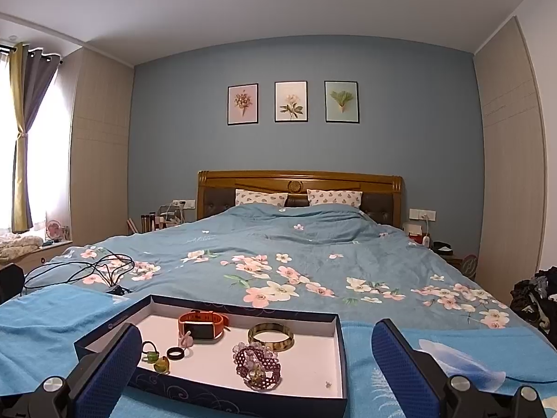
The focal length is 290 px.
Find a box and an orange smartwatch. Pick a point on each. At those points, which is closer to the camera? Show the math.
Box: pixel (211, 388), depth ≈ 23.0 cm
Orange smartwatch: pixel (206, 326), depth ≈ 36.3 cm
Comparison: 23.0 < 36.3
Answer: box
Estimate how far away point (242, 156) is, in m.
2.499
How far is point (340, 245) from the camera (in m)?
1.418
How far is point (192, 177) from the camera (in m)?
2.672
